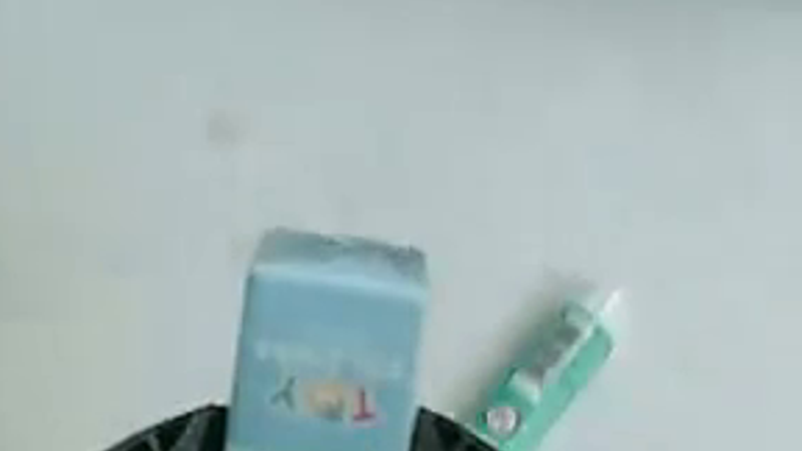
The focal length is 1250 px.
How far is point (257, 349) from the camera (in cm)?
12.7
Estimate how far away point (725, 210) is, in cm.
38.3
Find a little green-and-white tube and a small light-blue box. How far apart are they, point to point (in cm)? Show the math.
Little green-and-white tube: at (538, 374), depth ≈ 35.5 cm
Small light-blue box: at (329, 332), depth ≈ 12.6 cm
Difference across the image ≈ 6.4 cm
Depth difference = 35.5 - 12.6 = 22.9 cm
Total distance = √(difference across the image² + depth difference²) = √(6.4² + 22.9²) = 23.8 cm
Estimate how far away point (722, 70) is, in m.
0.399
